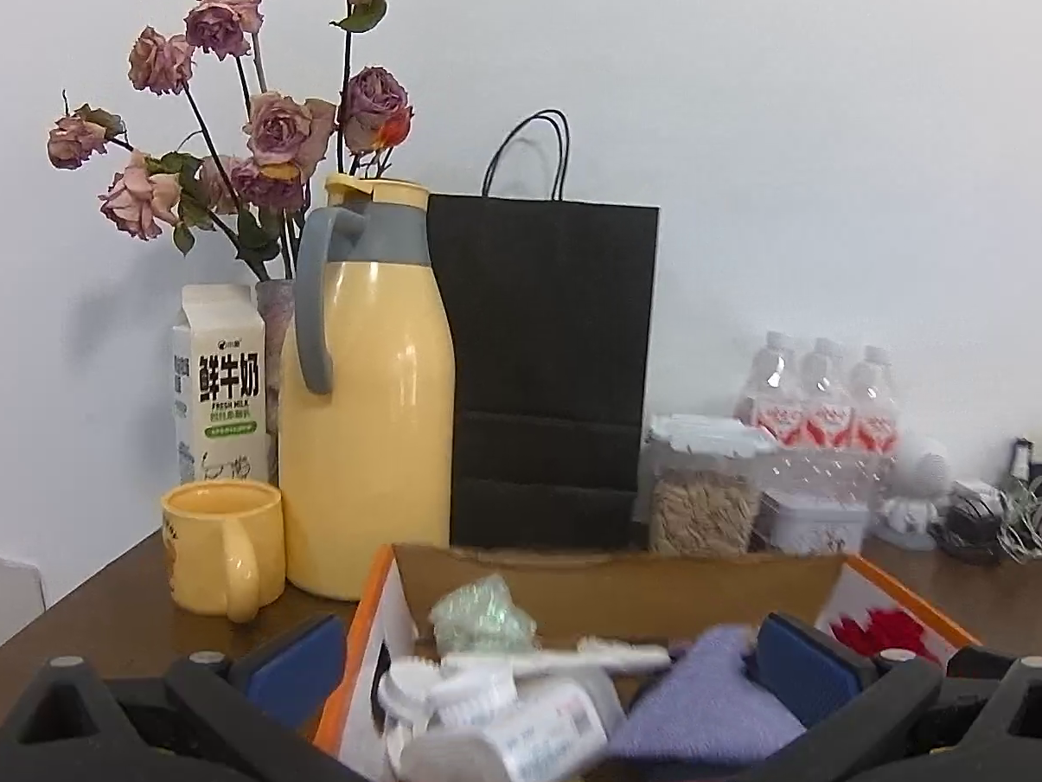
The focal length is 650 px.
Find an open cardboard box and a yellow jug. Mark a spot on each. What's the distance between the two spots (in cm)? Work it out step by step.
Open cardboard box: at (619, 573), depth ≈ 42.1 cm
Yellow jug: at (364, 418), depth ≈ 44.1 cm
Offset across the image ≈ 20.5 cm
Depth offset = 44.1 − 42.1 = 2.0 cm
Distance = √(offset across the image² + depth offset²) = √(20.5² + 2.0²) = 20.6 cm
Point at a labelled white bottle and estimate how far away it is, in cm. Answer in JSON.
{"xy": [515, 742], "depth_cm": 23.7}
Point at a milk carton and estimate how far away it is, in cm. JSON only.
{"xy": [221, 392], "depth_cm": 51.0}
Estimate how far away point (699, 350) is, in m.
0.697
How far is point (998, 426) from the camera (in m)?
0.729
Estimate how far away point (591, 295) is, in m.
0.571
